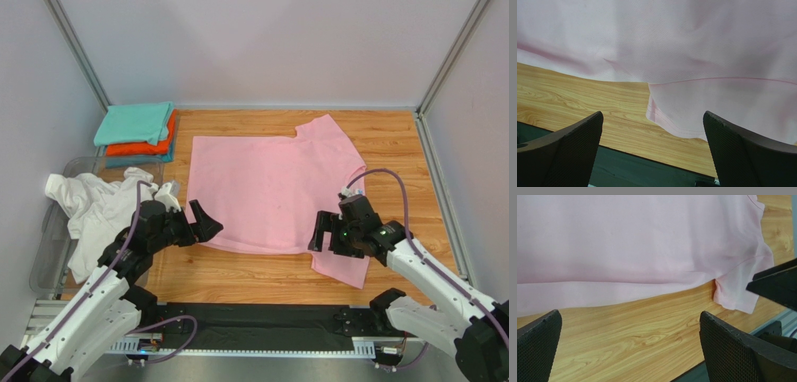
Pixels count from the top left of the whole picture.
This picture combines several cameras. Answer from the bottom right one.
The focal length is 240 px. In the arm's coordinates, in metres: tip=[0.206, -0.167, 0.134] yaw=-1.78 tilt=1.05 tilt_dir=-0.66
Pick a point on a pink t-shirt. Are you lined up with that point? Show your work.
Pink t-shirt: pixel (585, 222)
Where the gripper would land if it went straight down: (556, 305)
Gap right in the image ~ 0.031 m
Gap up in the image ~ 0.094 m
Image right, in the arm's axes = (cos(yaw), sin(yaw)) = (cos(-1.78), sin(-1.78)) = (-0.208, -0.978)
Image up, in the arm's axes = (-sin(yaw), cos(yaw)) = (0.978, -0.208)
Move = gap right * image right + gap up * image up = 0.031 * (-0.208, -0.978) + 0.094 * (0.978, -0.208) = (0.085, -0.050) m
Goal = tip + move = (0.206, -0.167) + (0.085, -0.050) = (0.291, -0.217) m
Length of the move = sqrt(0.085**2 + (-0.050)**2) = 0.099 m
Lined up (within 0.02 m)? 0.099 >= 0.02, so no
